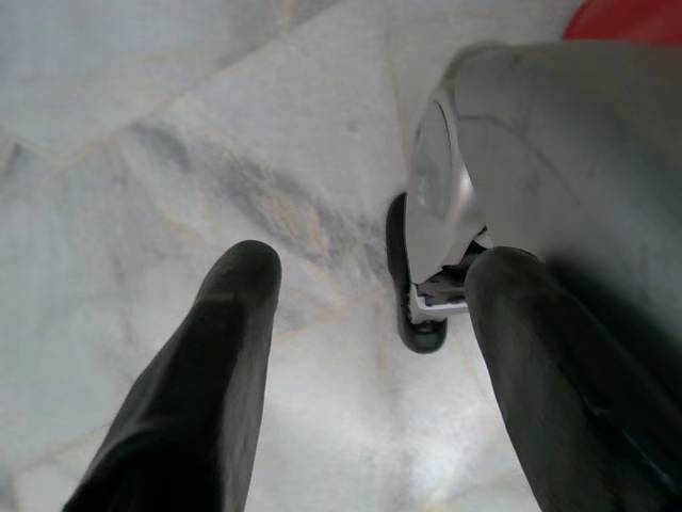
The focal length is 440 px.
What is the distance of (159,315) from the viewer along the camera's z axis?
57.6cm

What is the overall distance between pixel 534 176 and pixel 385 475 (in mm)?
574

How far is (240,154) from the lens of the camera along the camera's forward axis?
53.7 centimetres

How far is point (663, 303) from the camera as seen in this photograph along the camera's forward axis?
6.8cm

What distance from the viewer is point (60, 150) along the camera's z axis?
0.551 meters

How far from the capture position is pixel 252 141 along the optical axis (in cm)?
53.4

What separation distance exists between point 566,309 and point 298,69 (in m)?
0.509

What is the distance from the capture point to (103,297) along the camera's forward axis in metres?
0.577

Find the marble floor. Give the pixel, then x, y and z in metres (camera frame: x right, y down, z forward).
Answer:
(161, 128), at (-0.228, -0.157, 0.539)

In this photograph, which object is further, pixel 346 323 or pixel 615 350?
pixel 346 323

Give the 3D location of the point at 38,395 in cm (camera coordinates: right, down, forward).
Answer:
(-43.1, 19.7, 61.1)

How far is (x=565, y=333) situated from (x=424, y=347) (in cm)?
47.7

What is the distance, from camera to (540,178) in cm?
10.3

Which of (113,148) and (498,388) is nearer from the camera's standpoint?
(498,388)

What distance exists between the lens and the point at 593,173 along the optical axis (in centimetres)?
8.4

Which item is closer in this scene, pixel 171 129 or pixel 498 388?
pixel 498 388

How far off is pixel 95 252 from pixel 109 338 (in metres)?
0.119

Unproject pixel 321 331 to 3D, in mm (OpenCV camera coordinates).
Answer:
(-30, 98, 562)
